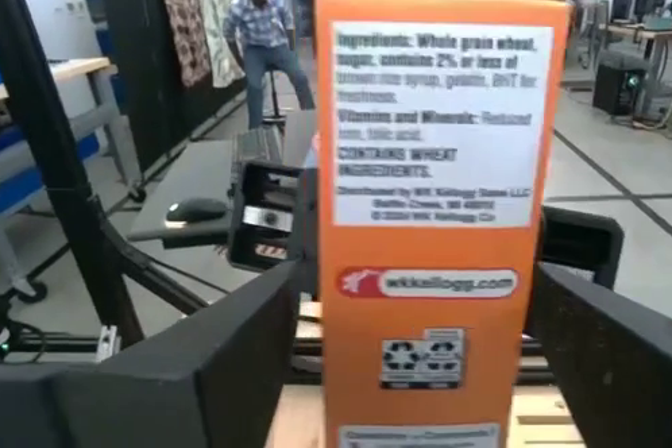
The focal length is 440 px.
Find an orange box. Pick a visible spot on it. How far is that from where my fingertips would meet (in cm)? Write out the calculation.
Where the fingertips would meet: pixel (418, 281), depth ≈ 10.9 cm
Orange box: pixel (441, 56), depth ≈ 7.3 cm
Forward = object depth − fingertip depth = 7.3 − 10.9 = -3.6 cm
Right of the fingertips ≈ 0.0 cm
Down from the fingertips ≈ -4.4 cm
Total distance = √(forward² + right² + down²) = √((-3.6)² + 0.0² + (-4.4)²) = 5.7 cm
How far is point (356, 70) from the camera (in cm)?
7.4
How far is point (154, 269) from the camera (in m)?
0.556
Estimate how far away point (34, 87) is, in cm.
44.6
